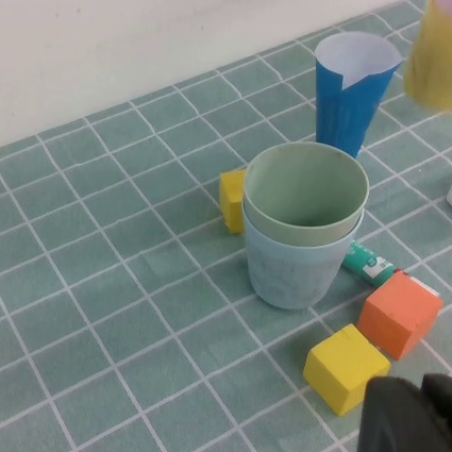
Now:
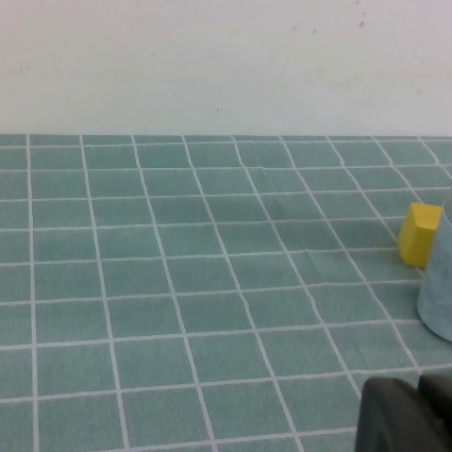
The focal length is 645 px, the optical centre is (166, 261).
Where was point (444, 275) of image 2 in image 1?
[260, 264]
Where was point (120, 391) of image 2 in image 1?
out of view
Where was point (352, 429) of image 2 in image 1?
[220, 438]
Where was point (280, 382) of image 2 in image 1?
[148, 415]
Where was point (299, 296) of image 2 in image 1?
[145, 309]
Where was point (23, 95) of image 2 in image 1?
out of view
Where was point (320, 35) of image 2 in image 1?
[85, 12]
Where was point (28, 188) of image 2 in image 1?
out of view
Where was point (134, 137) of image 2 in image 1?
out of view
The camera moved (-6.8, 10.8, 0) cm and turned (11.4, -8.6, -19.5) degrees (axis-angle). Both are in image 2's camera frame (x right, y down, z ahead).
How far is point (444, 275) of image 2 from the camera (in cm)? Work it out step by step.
Match in image 1: (260, 264)
Lens distortion: small
Corrected for the turn = (260, 264) rotated by (-11.4, 8.6, 19.5) degrees = (335, 445)
Parallax in y = 445 − 275 = 170 px
Pixels from centre = 445 − 261 = 184 px
Depth = (focal length × move down − pixels from centre × move ahead) ÷ parallax = (645 × 10.8 − 184 × 0) ÷ 170 = (6966 − 0) ÷ 170 = 6966 ÷ 170 = 41.0 cm
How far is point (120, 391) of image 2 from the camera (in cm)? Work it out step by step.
Match in image 1: out of view, so can't triangulate
Depth ≈ 37.8 cm
